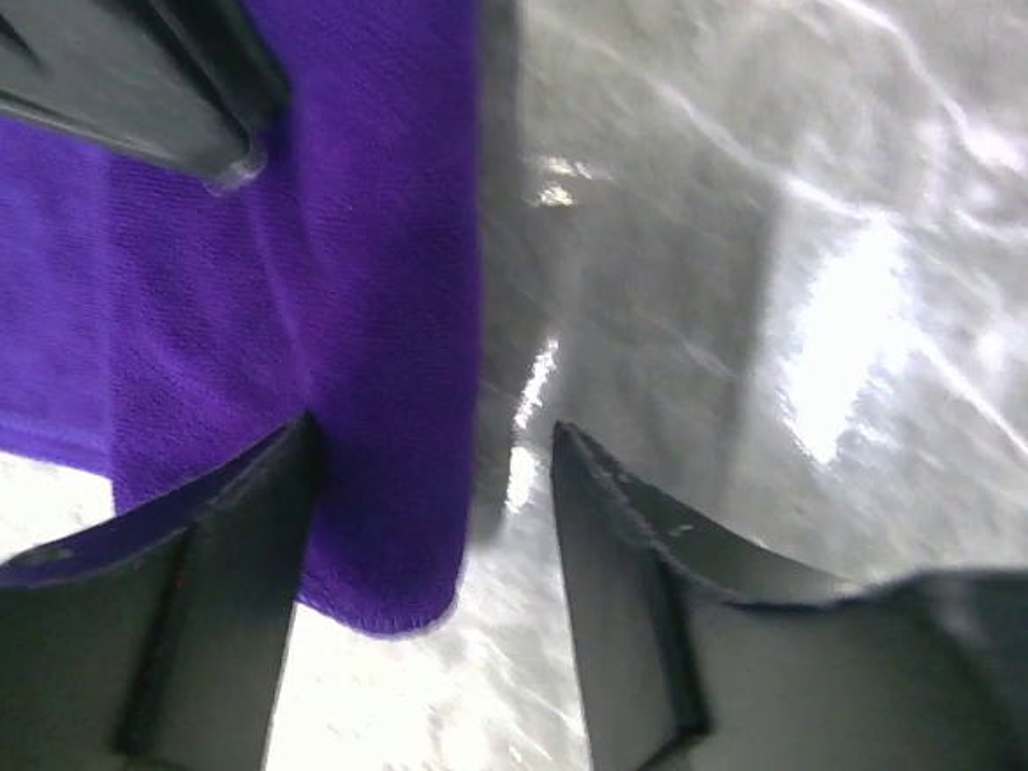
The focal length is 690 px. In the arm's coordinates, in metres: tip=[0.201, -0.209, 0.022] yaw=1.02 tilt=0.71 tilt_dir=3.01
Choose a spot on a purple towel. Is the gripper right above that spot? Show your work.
Purple towel: pixel (115, 321)
Spot straight below the gripper: (434, 434)
Gap right in the picture ≈ -0.073 m
Gap up in the picture ≈ 0.022 m
Picture right, in the arm's axes = (cos(yaw), sin(yaw)) = (cos(1.02), sin(1.02)) = (0.523, 0.852)
Picture up, in the arm's axes = (-sin(yaw), cos(yaw)) = (-0.852, 0.523)
Move = gap right × picture right + gap up × picture up = -0.073 × (0.523, 0.852) + 0.022 × (-0.852, 0.523) = (-0.057, -0.051) m
Goal = tip + move = (0.201, -0.209) + (-0.057, -0.051) = (0.144, -0.260) m
Distance to move = √((-0.057)² + (-0.051)²) = 0.076 m
Lined up (within 0.02 m)? 0.076 ≥ 0.02, so no
